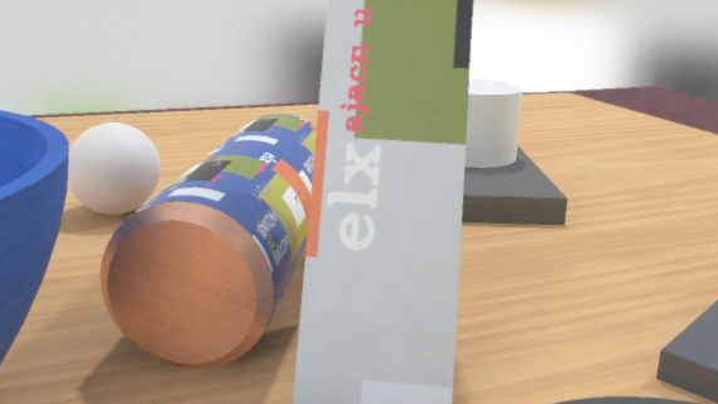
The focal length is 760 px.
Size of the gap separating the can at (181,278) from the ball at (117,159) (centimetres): 3
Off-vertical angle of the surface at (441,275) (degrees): 24
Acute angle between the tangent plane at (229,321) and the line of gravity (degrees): 0
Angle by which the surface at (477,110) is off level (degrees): 90
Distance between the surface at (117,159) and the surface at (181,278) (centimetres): 13
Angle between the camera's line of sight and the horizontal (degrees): 19
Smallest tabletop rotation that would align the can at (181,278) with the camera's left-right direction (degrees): 83
